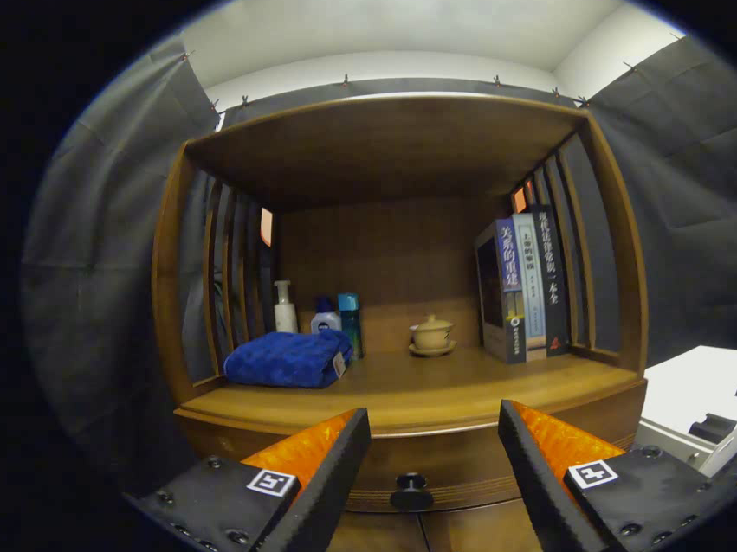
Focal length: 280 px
How far is the spot at pixel (436, 411) from me, looking through this camera in cm?
=> 24.3
Report the depth value at the spot at pixel (414, 105). [cm]
=> 28.2
Does the spot at pixel (279, 272) sit beyond the 100 centimeters mark from the camera?
=> No.
Compared with the spot at pixel (597, 451), is the spot at pixel (291, 186) farther from the camera?
=> Yes.
Please tell me the depth of the spot at pixel (300, 212) as seen from the camera. [cm]
=> 64.1
